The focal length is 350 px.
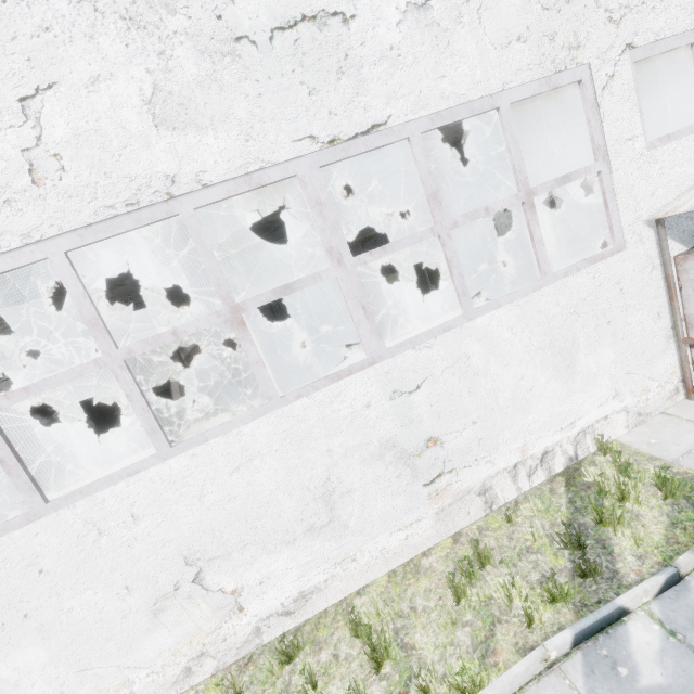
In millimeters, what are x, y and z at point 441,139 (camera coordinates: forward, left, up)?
(12891, -3525, 7714)

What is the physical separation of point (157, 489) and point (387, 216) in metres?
21.9

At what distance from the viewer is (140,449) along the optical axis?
48.3ft

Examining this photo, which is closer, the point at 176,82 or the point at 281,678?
the point at 176,82

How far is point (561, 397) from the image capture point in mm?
5031

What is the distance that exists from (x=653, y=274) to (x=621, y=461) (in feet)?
9.17

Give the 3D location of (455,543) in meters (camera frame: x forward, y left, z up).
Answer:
(4.68, -1.47, -2.66)

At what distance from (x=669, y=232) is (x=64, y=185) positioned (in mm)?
7701

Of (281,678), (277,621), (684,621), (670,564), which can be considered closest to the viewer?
(684,621)

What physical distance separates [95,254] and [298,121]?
9636 mm

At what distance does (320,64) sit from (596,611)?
240 inches

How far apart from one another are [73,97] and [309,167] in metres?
2.24

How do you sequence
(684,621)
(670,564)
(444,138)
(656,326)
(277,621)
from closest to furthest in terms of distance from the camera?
(684,621) < (670,564) < (277,621) < (656,326) < (444,138)

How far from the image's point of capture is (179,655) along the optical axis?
13.5ft

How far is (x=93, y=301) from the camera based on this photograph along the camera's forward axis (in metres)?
3.54

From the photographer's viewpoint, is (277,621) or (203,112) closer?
(203,112)

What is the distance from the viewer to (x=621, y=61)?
15.1ft

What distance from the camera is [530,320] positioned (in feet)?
15.6

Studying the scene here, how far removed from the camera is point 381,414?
4367 millimetres

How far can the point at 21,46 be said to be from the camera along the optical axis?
10.1 feet

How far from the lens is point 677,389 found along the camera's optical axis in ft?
18.3

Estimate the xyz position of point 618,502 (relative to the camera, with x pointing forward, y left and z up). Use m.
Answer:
(4.36, -3.42, -1.96)

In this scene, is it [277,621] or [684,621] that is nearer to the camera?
[684,621]
